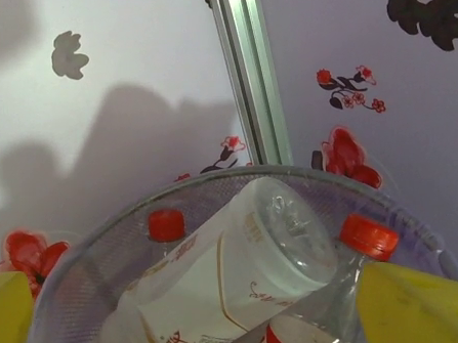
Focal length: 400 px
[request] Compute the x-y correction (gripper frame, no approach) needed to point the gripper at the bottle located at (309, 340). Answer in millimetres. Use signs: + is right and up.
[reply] [69, -131]
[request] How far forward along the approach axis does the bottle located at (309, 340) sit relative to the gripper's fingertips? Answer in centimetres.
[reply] 8.6
